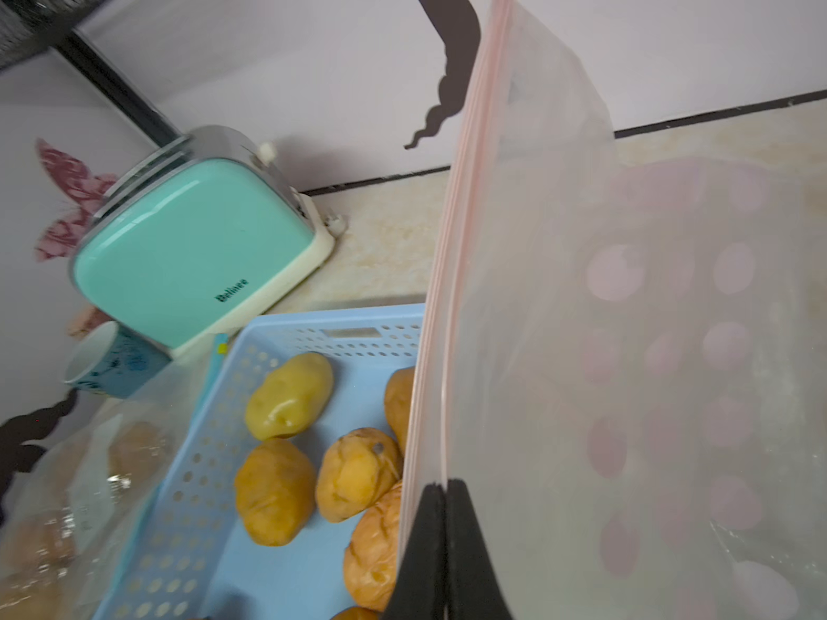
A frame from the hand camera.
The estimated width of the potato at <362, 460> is 5 cm.
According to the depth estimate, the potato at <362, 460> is 26 cm from the camera.
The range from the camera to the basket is 31 cm.
